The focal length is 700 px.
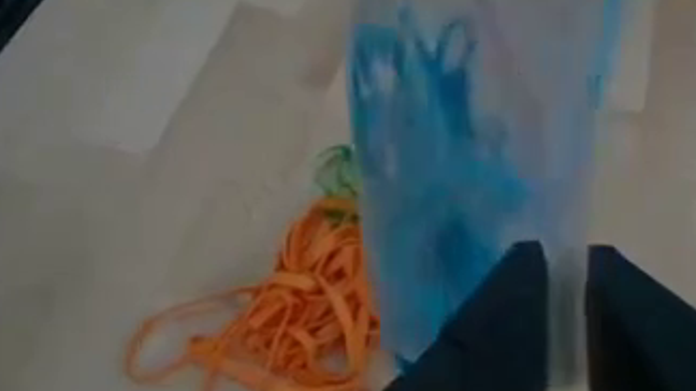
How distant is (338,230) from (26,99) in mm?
213

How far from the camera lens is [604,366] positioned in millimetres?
83

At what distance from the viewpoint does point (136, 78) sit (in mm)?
480

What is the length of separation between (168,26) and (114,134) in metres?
0.091

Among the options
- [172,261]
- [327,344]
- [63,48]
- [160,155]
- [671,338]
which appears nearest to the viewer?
[671,338]

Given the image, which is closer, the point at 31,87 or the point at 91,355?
the point at 91,355

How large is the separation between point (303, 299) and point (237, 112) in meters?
0.145

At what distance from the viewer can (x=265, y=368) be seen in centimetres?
37.8

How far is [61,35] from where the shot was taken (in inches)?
19.56

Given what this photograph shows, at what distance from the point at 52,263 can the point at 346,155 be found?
6.74 inches

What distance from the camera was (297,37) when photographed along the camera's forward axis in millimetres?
500

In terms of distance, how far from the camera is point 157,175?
44.4 cm

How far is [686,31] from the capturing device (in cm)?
51.7

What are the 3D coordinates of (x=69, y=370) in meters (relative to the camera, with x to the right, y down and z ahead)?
(-0.135, 0.087, 0.387)

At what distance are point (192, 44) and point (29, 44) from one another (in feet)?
0.326

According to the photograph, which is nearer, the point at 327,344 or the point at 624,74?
the point at 327,344

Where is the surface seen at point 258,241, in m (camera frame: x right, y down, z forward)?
(-0.049, 0.026, 0.423)

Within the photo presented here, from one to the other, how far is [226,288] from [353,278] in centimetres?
7.3

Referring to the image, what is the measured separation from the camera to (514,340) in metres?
0.071

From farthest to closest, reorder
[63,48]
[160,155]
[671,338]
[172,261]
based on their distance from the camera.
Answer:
1. [63,48]
2. [160,155]
3. [172,261]
4. [671,338]

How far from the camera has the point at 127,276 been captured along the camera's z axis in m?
0.412

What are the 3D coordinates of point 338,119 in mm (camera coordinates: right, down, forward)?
(-5, -50, 466)

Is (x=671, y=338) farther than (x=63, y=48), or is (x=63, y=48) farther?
(x=63, y=48)
